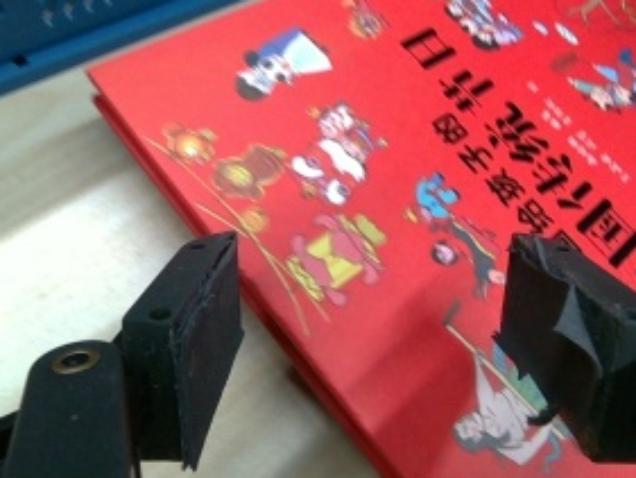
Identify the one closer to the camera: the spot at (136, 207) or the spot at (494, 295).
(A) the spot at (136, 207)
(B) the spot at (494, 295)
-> (B) the spot at (494, 295)
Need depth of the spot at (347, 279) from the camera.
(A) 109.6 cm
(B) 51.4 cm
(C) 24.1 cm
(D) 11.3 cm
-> (D) 11.3 cm
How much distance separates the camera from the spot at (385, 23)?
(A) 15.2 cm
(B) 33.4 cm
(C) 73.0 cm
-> (A) 15.2 cm
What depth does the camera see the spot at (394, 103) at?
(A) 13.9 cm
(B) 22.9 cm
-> (A) 13.9 cm
